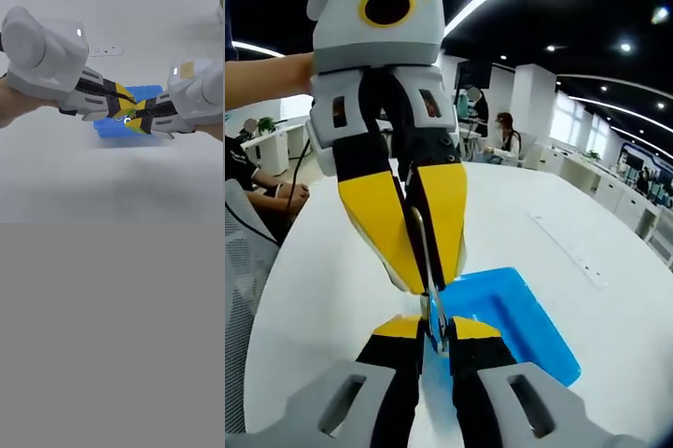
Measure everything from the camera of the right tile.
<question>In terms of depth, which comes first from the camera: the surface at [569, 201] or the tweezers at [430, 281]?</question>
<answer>tweezers at [430, 281]</answer>
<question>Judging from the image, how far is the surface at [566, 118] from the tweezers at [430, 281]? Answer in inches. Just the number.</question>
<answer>232.1</answer>
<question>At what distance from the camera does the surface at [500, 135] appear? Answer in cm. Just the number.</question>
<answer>216.0</answer>
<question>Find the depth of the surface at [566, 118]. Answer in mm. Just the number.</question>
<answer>4107</answer>
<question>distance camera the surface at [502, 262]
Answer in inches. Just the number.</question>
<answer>13.0</answer>
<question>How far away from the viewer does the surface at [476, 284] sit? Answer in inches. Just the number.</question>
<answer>9.2</answer>
